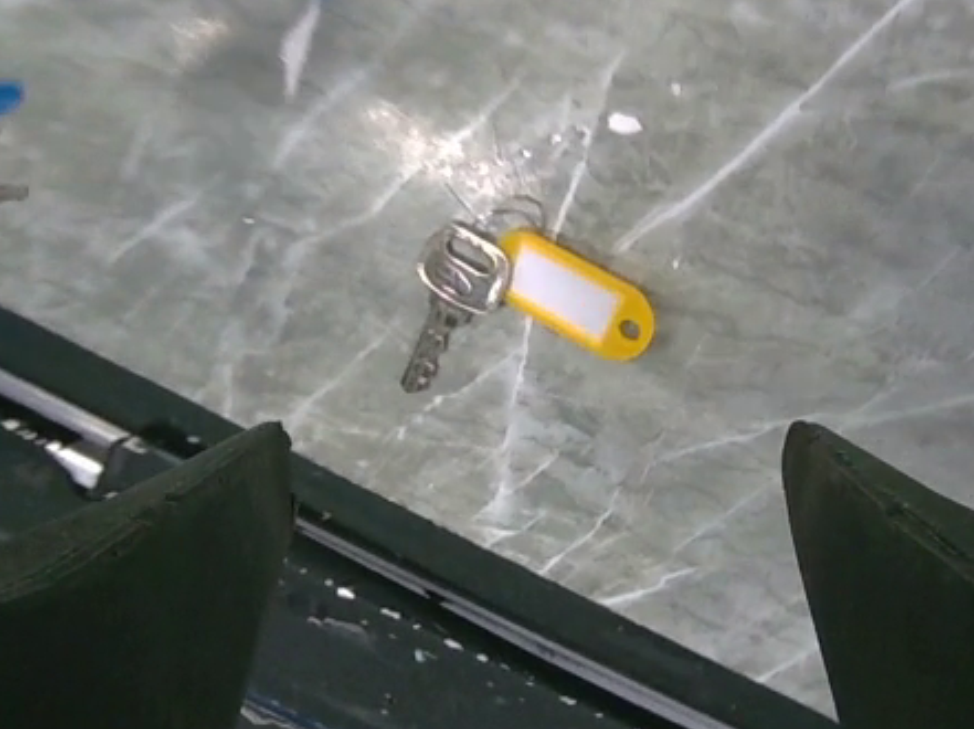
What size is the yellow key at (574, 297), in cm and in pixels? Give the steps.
Real span ≈ 4.2 cm
Endpoints: (510, 262), (649, 339)
Span in the image = √((649 - 510)² + (339 - 262)²) = 159 px
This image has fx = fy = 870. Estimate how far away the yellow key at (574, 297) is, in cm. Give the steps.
Depth = focal length · real span / span in the image = 870 · 4.2 / 159 = 23.0 cm
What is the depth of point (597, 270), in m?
0.223
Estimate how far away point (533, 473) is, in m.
0.256
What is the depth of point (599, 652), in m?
0.278
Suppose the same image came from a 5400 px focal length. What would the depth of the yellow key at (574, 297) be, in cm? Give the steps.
Depth = focal length · real span / span in the image = 5400 · 4.2 / 159 = 142.6 cm
